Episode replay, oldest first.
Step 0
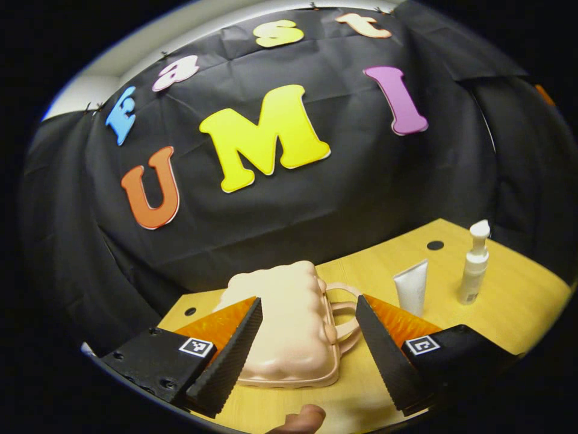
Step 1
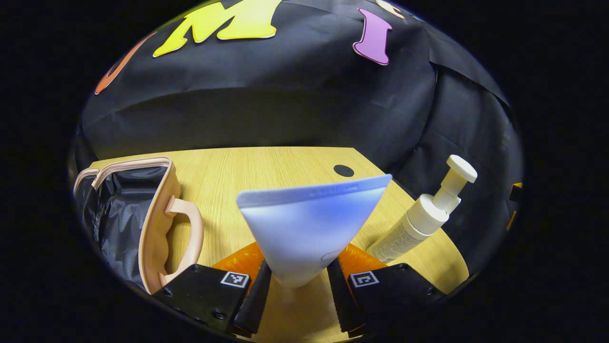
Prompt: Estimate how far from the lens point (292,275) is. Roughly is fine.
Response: Measured from the camera, point (292,275) is 0.09 m away.

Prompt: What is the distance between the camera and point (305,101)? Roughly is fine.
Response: From where the picture was taken, point (305,101) is about 0.34 m away.

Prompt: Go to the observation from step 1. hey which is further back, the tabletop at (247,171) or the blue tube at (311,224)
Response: Between the tabletop at (247,171) and the blue tube at (311,224), the greater distance from the camera belongs to the tabletop.

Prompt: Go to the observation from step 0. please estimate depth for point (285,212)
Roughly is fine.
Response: Point (285,212) lies at roughly 0.55 m from the camera.

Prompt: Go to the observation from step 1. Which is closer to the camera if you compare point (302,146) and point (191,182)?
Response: Of point (302,146) and point (191,182), the shallower in depth is point (191,182).

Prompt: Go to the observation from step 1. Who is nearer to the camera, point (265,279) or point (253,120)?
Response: Out of point (265,279) and point (253,120), closest to the camera is point (265,279).

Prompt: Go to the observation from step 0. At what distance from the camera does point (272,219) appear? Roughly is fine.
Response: Looking through the camera, point (272,219) is about 0.56 m away.

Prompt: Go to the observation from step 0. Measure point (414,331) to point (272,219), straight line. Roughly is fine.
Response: distance from point (414,331) to point (272,219) is roughly 0.51 m

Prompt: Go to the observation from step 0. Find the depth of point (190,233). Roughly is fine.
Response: The distance from the camera to point (190,233) is 0.59 m.

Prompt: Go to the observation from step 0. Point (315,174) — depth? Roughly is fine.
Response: The distance between the lens and point (315,174) is 0.52 m.

